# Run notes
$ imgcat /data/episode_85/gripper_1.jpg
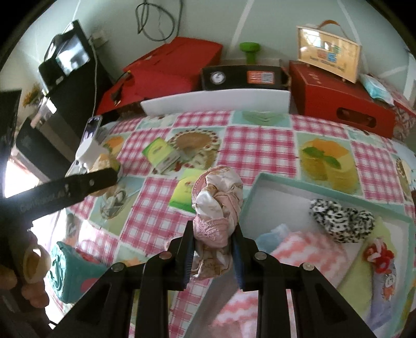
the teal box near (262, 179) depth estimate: 19cm
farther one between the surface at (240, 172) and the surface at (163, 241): the surface at (240, 172)
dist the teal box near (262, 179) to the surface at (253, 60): 49cm
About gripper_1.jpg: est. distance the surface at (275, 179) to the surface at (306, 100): 26cm
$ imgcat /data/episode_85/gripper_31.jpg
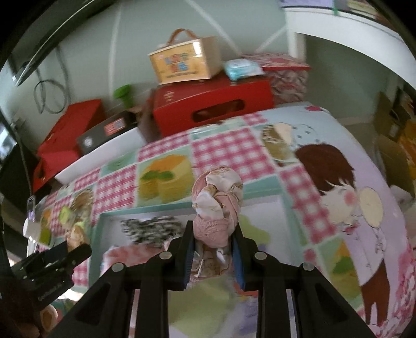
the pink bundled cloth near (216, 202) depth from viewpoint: 10cm
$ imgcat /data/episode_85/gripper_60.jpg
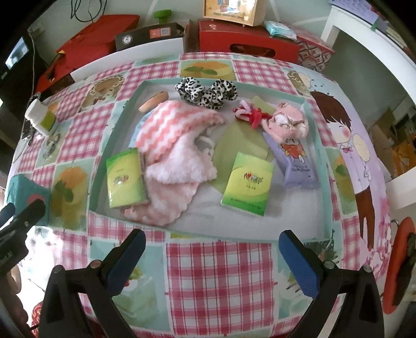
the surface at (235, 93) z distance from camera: 20cm
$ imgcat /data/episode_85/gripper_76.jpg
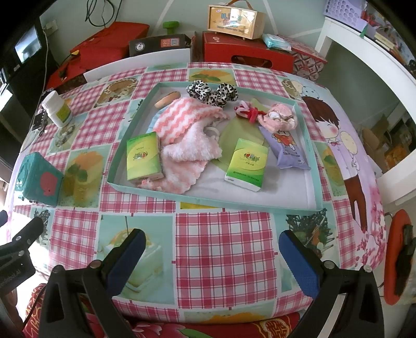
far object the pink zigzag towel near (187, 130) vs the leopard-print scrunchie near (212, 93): the leopard-print scrunchie
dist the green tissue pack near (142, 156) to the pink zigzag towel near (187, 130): 7cm
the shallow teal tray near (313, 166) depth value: 21cm
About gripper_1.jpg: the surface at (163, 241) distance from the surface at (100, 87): 72cm
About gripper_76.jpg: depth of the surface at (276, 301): 15cm
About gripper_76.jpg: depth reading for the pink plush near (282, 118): 23cm
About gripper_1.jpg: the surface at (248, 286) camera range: 6cm
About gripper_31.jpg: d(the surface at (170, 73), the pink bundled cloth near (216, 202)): 50cm
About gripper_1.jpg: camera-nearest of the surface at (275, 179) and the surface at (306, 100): the surface at (275, 179)
